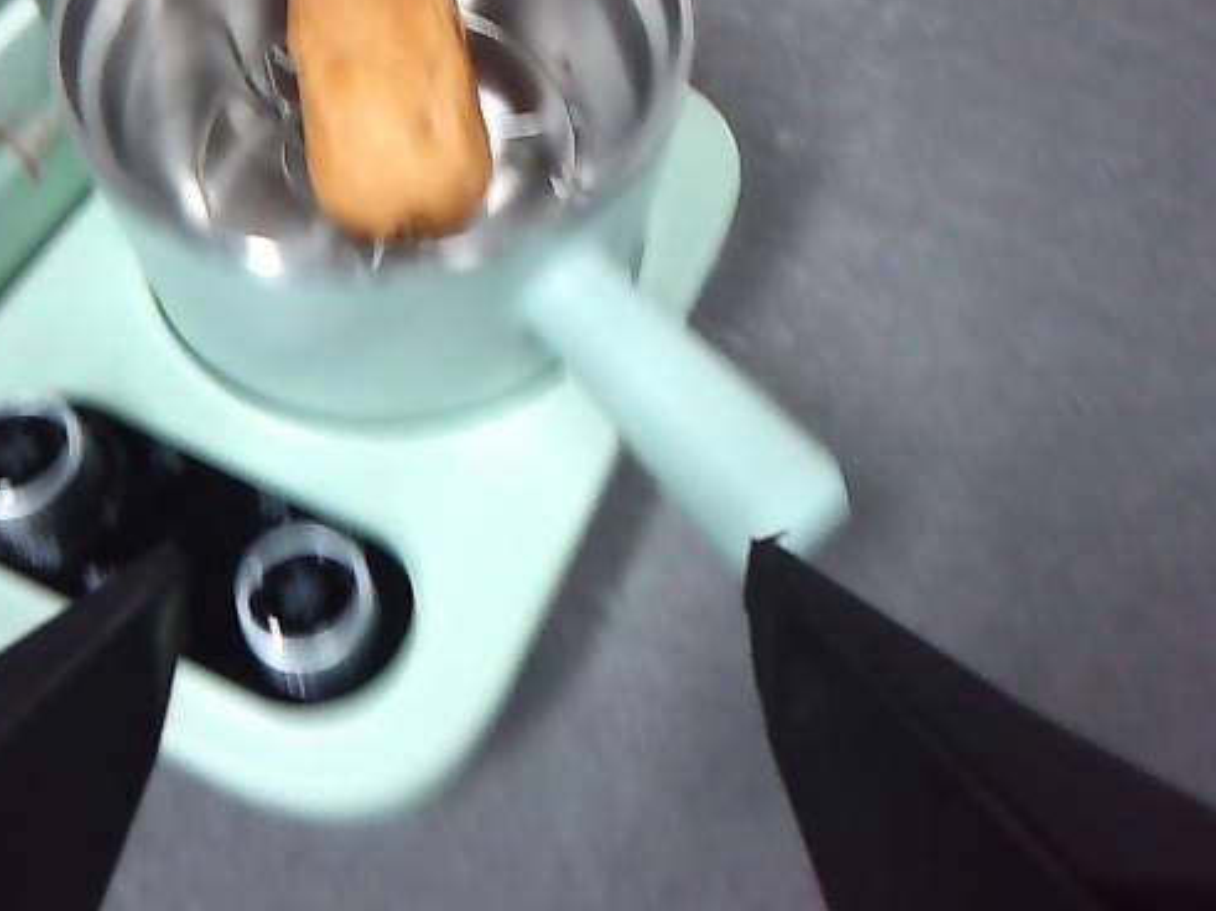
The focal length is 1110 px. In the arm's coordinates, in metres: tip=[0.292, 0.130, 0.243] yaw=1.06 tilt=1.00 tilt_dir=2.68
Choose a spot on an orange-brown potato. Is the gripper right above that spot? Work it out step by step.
Orange-brown potato: at (385, 80)
Spot straight below the gripper: (515, 903)
Offset right in the image ≈ -0.026 m
Offset up in the image ≈ 0.155 m
Image right, in the arm's axes = (cos(yaw), sin(yaw)) = (cos(1.06), sin(1.06)) = (0.489, 0.872)
Image up, in the arm's axes = (-sin(yaw), cos(yaw)) = (-0.872, 0.489)
Move = offset right * image right + offset up * image up = -0.026 * (0.489, 0.872) + 0.155 * (-0.872, 0.489) = (-0.148, 0.053) m
Goal = tip + move = (0.292, 0.130) + (-0.148, 0.053) = (0.144, 0.183) m
Distance to move = sqrt((-0.148)^2 + 0.053^2) = 0.157 m
Lined up (within 0.02 m)? 0.157 >= 0.02, so no
